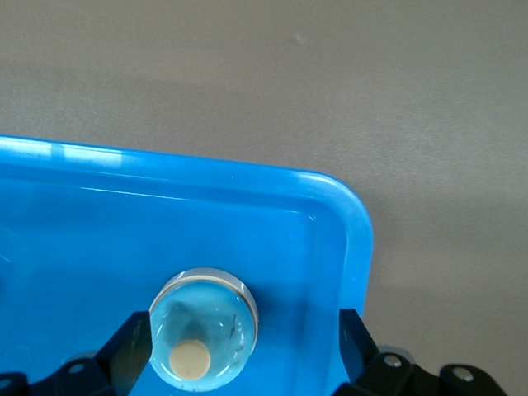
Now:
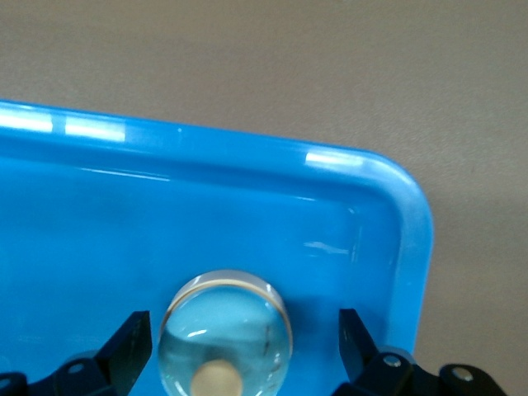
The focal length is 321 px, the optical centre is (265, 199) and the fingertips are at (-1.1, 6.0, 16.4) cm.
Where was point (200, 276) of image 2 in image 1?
[184, 272]
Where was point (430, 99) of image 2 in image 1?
[376, 124]
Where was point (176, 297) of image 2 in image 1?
[163, 289]
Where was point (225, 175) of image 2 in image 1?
[205, 191]
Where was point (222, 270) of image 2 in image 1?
[201, 267]
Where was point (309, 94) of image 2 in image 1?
[275, 122]
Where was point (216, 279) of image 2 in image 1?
[195, 275]
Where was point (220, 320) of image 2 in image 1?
[195, 309]
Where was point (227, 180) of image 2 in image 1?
[207, 195]
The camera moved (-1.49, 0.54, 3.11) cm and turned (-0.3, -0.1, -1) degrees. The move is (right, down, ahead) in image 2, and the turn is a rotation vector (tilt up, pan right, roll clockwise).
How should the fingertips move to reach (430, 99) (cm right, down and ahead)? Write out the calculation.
Same point in image 1: (376, 124)
Lens distortion: small
With the camera's turn undone = (376, 124) rotated by (0.3, 0.1, 1) degrees = (378, 124)
Disparity in x = 378 - 430 = -52 px
Pixels from centre = 378 - 265 = 113 px
Depth = (focal length * move right - pixels from centre * move ahead) / disparity = (321 * (-1.49) - 113 * 3.11) / (-52) = (-478.29 - 351.43) / (-52) = -829.72 / (-52) = 16.0 cm
Right of the camera = (x - centre x) * depth / focal length = (430 - 265) * 16.0 / 321 = 8.2 cm
Down from the camera = (y - centre y) * depth / focal length = (99 - 199) * 16.0 / 321 = -5.0 cm
From the fingertips = (right, down, depth) - fingertips = (8.2, -5.0, 16.0) - (-1.1, 6.0, 16.4) = (9.3, -11.0, -0.4) cm
If I closed now, would that point be between the fingertips? no
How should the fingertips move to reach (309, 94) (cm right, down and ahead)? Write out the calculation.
Same point in image 1: (275, 122)
Lens distortion: small
With the camera's turn undone = (275, 122) rotated by (0.3, 0.1, 1) degrees = (277, 120)
Disparity in x = 277 - 309 = -32 px
Pixels from centre = 277 - 265 = 12 px
Depth = (focal length * move right - pixels from centre * move ahead) / disparity = (321 * (-1.49) - 12 * 3.11) / (-32) = (-478.29 - 37.32) / (-32) = -515.61 / (-32) = 16.1 cm
Right of the camera = (x - centre x) * depth / focal length = (309 - 265) * 16.1 / 321 = 2.2 cm
Down from the camera = (y - centre y) * depth / focal length = (94 - 199) * 16.1 / 321 = -5.3 cm
From the fingertips = (right, down, depth) - fingertips = (2.2, -5.3, 16.1) - (-1.1, 6.0, 16.4) = (3.3, -11.3, -0.3) cm
If I closed now, would that point be between the fingertips? no
